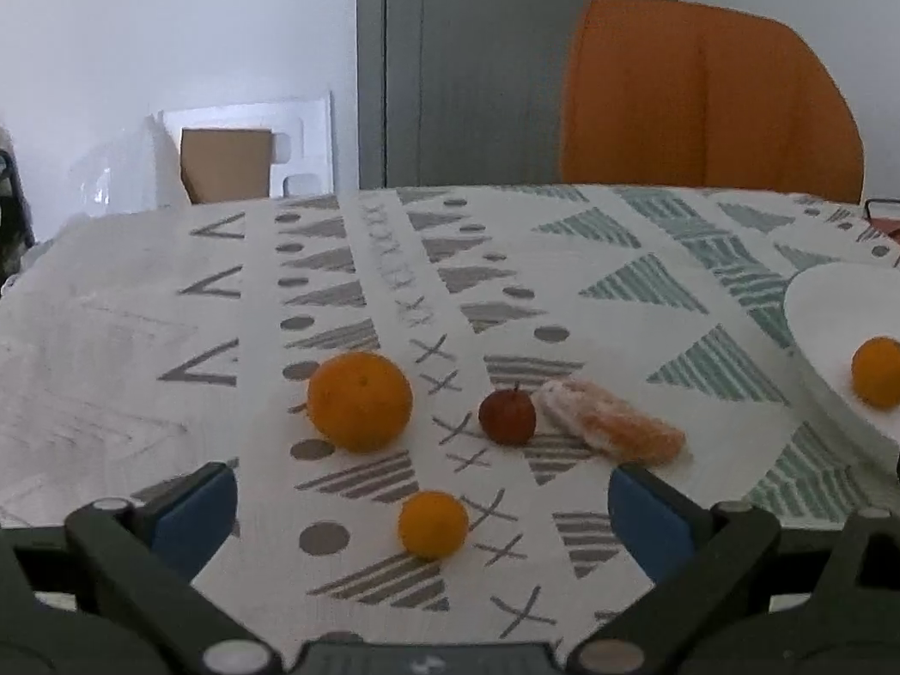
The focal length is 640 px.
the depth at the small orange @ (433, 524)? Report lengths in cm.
It's roughly 21 cm from the lens.

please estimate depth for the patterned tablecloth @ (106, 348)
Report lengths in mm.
316 mm from the camera.

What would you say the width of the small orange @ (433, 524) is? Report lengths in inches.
Probably around 1 in.

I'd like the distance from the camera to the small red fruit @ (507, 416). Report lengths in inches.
About 10 in from the camera.

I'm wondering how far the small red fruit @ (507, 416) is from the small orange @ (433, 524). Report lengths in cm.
Roughly 7 cm in a straight line.

